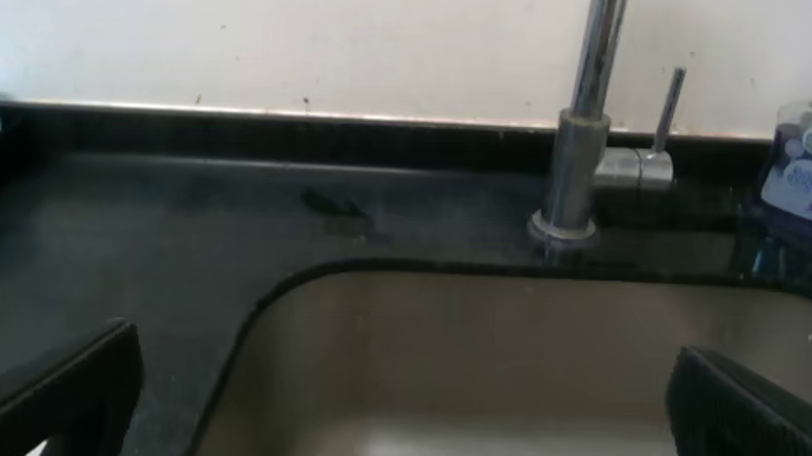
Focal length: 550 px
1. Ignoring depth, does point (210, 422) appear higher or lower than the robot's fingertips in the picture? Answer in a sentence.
In the picture, point (210, 422) appears lower than the robot's fingertips.
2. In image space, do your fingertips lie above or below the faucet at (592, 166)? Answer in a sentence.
The fingertips appear below the faucet at (592, 166) in the image.
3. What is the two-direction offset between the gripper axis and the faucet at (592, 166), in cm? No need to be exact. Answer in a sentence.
You'd move 13 cm to the right and 11 cm down.
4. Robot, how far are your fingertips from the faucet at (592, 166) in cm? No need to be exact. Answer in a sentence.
The faucet at (592, 166) is 34 cm away.
